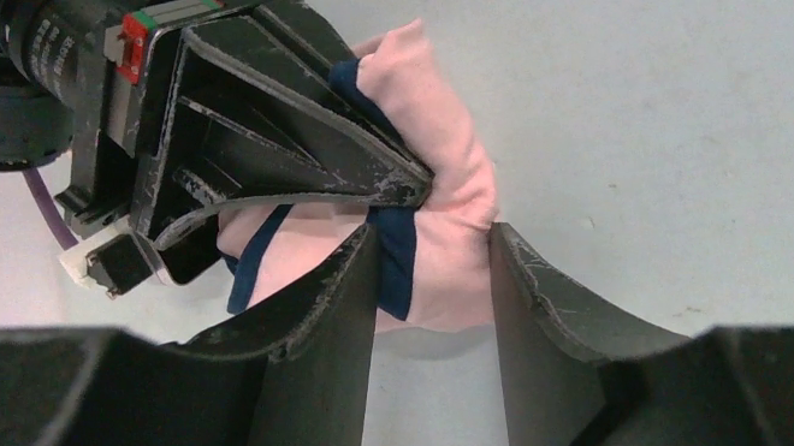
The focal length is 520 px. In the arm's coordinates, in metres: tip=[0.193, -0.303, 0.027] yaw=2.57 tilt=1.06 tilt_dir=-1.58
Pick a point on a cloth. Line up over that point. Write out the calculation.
Cloth: at (278, 239)
Spot straight below the gripper: (434, 235)
Error right in the picture ≈ -0.068 m
Error up in the picture ≈ -0.009 m
Picture right, in the arm's axes = (cos(yaw), sin(yaw)) = (cos(2.57), sin(2.57)) = (-0.841, 0.541)
Picture up, in the arm's axes = (-sin(yaw), cos(yaw)) = (-0.541, -0.841)
Move = error right × picture right + error up × picture up = -0.068 × (-0.841, 0.541) + (-0.009) × (-0.541, -0.841) = (0.062, -0.029) m
New position = tip + move = (0.193, -0.303) + (0.062, -0.029) = (0.255, -0.332) m
Distance to move = √(0.062² + (-0.029)²) = 0.068 m
Lined up before moving (within 0.02 m)? 0.068 ≥ 0.02, so no
